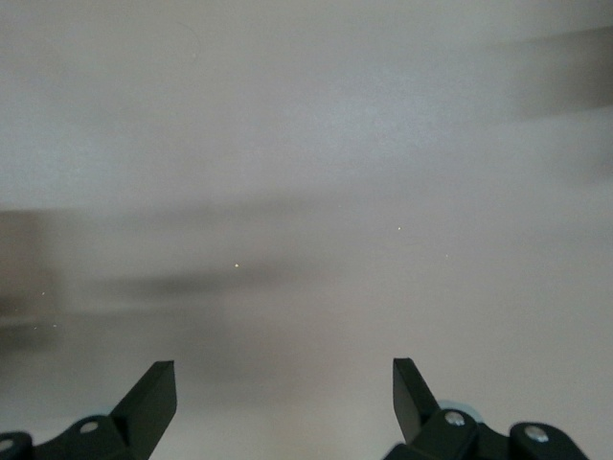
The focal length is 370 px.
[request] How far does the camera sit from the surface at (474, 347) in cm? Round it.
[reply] 57 cm
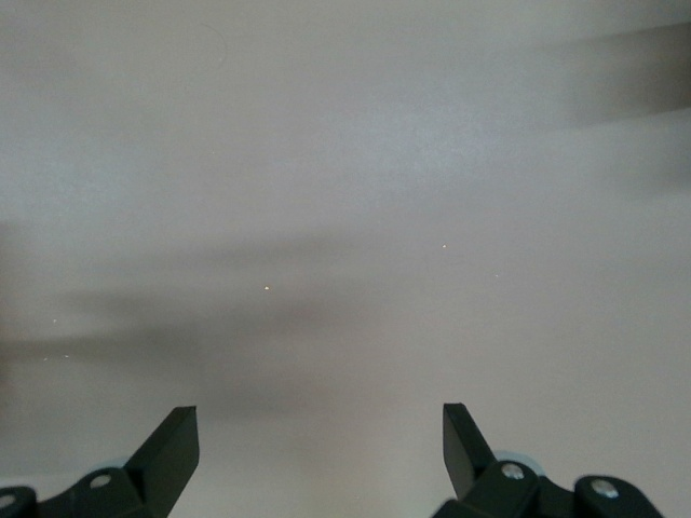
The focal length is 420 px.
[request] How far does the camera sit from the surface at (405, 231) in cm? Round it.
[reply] 56 cm
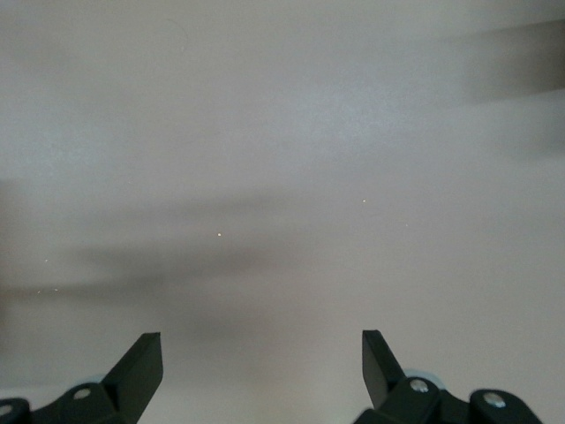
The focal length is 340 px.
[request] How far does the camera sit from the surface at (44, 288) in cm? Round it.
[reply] 61 cm
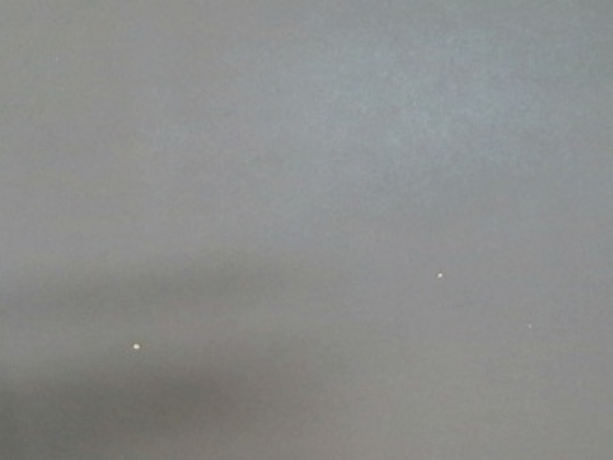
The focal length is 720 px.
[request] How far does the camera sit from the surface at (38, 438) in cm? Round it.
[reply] 57 cm
